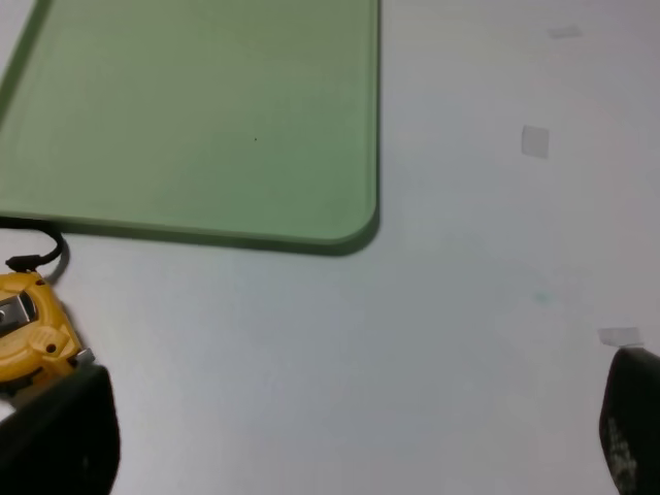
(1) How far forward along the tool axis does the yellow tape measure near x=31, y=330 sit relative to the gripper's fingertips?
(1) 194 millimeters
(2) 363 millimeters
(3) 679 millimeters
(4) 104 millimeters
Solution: (1)
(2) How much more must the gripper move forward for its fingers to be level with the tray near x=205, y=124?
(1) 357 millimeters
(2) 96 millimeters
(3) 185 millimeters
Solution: (1)
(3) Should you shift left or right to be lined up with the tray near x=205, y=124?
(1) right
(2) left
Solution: (2)
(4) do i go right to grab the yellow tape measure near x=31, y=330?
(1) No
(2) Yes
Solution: (1)
